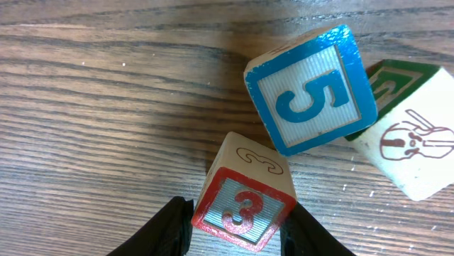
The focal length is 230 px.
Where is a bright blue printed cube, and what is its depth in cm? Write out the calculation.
Position in the image: (308, 85)
Edges: (257, 110), (364, 69)
Span in pixels = sqrt((364 - 257)^2 + (110 - 69)^2) = 115 px
Real span: about 3.0 cm
Depth = focal length * real span / span in pixels = 230 * 3.0 / 115 = 6.0 cm
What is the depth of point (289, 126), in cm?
6.9
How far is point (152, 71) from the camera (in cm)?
9.9
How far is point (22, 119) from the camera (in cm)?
11.6
